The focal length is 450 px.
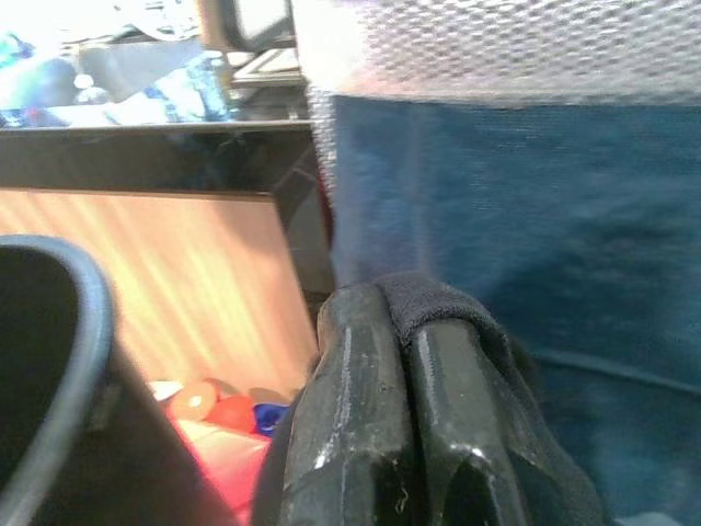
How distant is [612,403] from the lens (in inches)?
14.40

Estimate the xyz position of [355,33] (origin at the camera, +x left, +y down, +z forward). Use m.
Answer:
(0.000, -0.148, 0.285)

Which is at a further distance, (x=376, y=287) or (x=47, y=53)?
(x=47, y=53)

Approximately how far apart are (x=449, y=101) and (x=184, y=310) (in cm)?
69.5

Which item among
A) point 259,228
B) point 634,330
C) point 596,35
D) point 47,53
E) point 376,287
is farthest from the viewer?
point 47,53

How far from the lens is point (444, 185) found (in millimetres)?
334

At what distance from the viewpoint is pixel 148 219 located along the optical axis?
718 mm

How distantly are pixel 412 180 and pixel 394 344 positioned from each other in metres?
0.29

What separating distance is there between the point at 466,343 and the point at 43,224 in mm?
951

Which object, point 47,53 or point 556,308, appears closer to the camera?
point 556,308

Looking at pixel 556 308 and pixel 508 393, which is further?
pixel 556 308

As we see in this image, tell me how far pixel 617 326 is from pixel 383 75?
25.0 centimetres

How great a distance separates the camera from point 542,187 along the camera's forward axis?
302mm

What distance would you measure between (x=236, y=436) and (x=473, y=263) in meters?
0.29

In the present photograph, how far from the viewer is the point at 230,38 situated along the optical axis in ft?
1.43

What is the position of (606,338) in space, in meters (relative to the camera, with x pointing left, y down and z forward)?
(-0.193, 0.058, 0.340)

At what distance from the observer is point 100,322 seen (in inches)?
6.82

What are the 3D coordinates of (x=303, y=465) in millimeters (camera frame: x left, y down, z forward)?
(7, 27, 58)

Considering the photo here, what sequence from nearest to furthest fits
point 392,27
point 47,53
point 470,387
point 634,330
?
point 470,387 → point 392,27 → point 634,330 → point 47,53

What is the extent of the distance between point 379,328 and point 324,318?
14 millimetres

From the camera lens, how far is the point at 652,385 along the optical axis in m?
0.34

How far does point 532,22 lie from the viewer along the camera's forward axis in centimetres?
23.7

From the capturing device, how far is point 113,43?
979 millimetres
